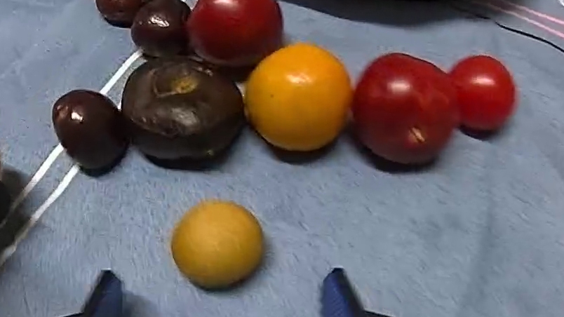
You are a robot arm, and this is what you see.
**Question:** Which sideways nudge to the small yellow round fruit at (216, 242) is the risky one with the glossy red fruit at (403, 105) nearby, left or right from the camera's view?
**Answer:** right

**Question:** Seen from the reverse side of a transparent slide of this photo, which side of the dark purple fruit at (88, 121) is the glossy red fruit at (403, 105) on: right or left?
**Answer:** left

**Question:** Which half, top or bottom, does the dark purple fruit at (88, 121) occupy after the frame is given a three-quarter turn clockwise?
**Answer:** bottom

